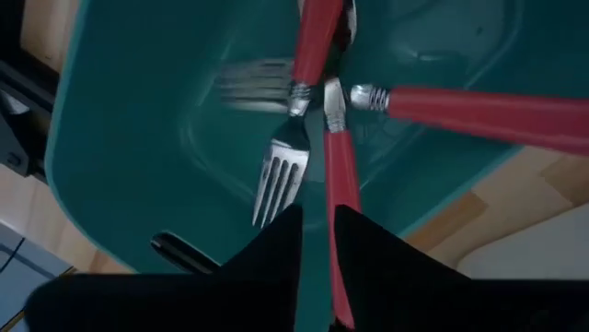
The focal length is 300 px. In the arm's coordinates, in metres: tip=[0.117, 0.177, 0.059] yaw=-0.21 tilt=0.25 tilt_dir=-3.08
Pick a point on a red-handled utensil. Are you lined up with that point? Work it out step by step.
Red-handled utensil: pixel (340, 175)
Spot straight below the gripper: (336, 180)
Offset right in the picture ≈ 0.002 m
Offset up in the picture ≈ 0.002 m
Picture right, in the arm's axes = (cos(yaw), sin(yaw)) = (cos(-0.21), sin(-0.21)) = (0.978, -0.208)
Picture up, in the arm's axes = (-sin(yaw), cos(yaw)) = (0.208, 0.978)
Move = offset right · picture right + offset up · picture up = 0.002 · (0.978, -0.208) + 0.002 · (0.208, 0.978) = (0.002, 0.002) m
New position = tip + move = (0.117, 0.177) + (0.002, 0.002) = (0.119, 0.179) m
Length of the move = √(0.002² + 0.002²) = 0.003 m
Lined up (within 0.02 m)? 0.003 < 0.02, so yes
